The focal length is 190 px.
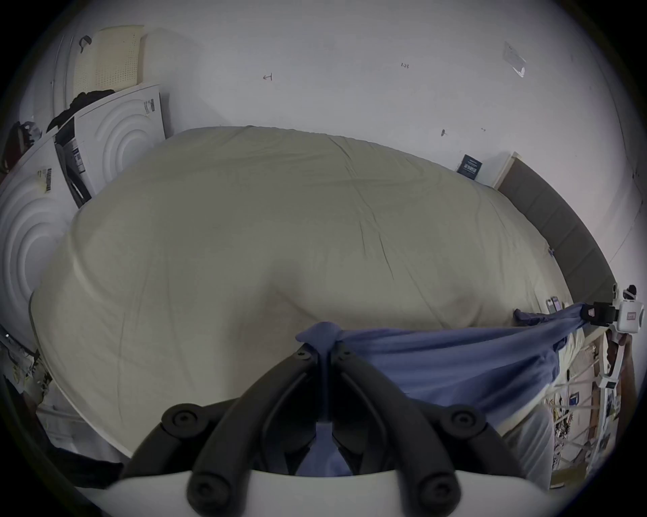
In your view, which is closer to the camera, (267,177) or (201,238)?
(201,238)

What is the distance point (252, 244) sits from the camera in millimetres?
286

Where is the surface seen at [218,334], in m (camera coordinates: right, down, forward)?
(-0.126, 0.090, 0.196)

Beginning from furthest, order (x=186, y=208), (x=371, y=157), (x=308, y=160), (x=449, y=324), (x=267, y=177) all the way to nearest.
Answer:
(x=371, y=157) > (x=308, y=160) > (x=267, y=177) > (x=186, y=208) > (x=449, y=324)

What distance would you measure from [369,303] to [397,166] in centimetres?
59.0

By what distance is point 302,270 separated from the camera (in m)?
0.273

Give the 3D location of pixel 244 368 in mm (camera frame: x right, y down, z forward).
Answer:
(-88, 121, 179)

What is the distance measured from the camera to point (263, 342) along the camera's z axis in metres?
0.202

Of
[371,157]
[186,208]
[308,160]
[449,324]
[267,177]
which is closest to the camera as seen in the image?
[449,324]

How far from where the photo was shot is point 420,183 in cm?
56.0

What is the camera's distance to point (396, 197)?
45.5 centimetres

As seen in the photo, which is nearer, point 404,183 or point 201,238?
point 201,238

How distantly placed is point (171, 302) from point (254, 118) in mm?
1025

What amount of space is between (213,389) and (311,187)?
0.408m

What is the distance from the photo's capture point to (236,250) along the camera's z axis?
27.3cm

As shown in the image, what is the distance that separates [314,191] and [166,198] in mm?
348

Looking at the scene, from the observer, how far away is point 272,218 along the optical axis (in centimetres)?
32.9

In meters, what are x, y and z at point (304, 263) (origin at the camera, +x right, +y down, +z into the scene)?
(-0.028, 0.007, 0.280)

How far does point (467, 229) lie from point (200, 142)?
3.216 ft

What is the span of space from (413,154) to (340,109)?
19.49 inches

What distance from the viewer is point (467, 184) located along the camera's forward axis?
29.47 inches

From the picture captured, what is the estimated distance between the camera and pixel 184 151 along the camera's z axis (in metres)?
0.496

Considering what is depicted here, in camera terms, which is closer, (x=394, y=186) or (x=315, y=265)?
(x=315, y=265)
